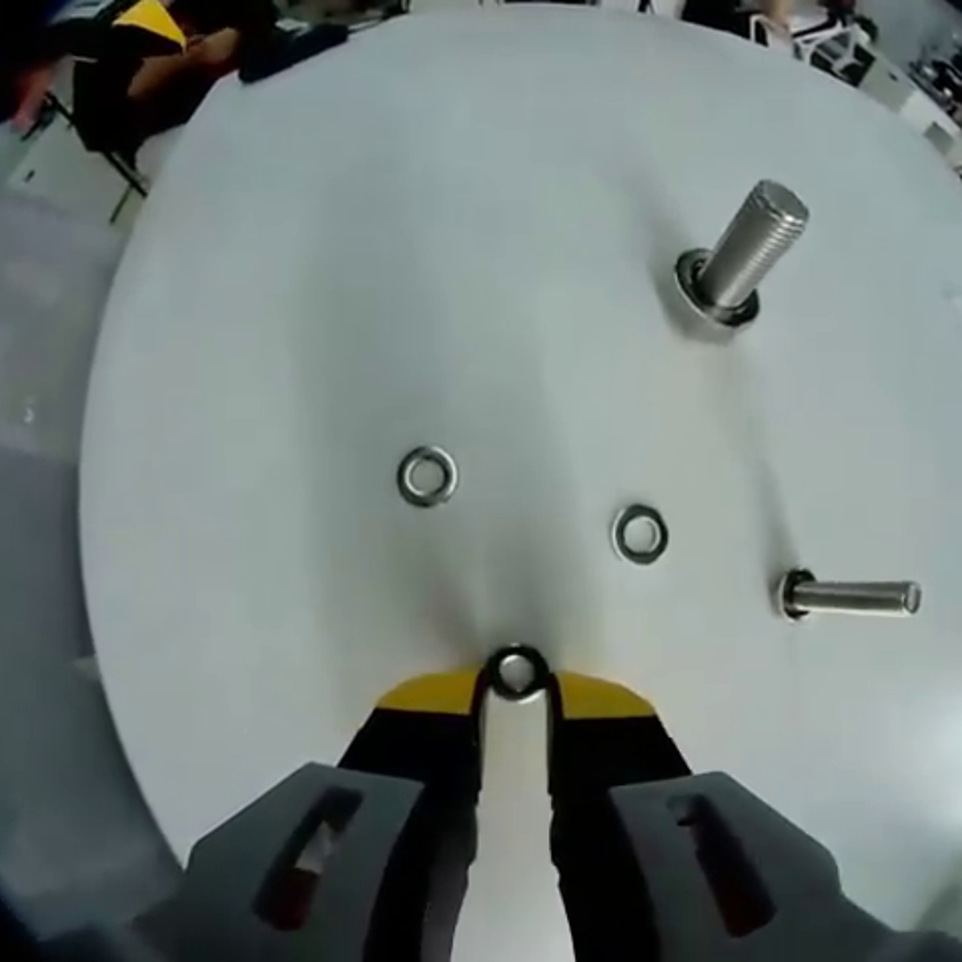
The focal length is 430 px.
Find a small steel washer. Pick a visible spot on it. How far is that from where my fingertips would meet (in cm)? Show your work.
Where the fingertips would meet: pixel (513, 684), depth ~ 12.5 cm
Small steel washer: pixel (638, 512), depth ~ 13.0 cm
Forward = object depth - fingertip depth = 13.0 - 12.5 = 0.5 cm
Right of the fingertips ~ 4.0 cm
Down from the fingertips ~ -5.5 cm
Total distance = sqrt(forward**2 + right**2 + down**2) = sqrt(0.5**2 + 4.0**2 + (-5.5)**2) = 6.8 cm
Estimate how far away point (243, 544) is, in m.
0.129
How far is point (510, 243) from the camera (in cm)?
14.8
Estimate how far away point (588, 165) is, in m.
0.157
